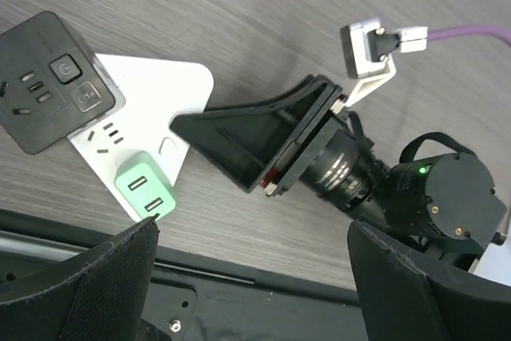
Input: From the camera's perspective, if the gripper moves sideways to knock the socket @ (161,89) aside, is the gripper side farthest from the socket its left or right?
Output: Right
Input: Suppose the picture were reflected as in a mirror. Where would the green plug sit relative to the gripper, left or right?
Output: Right
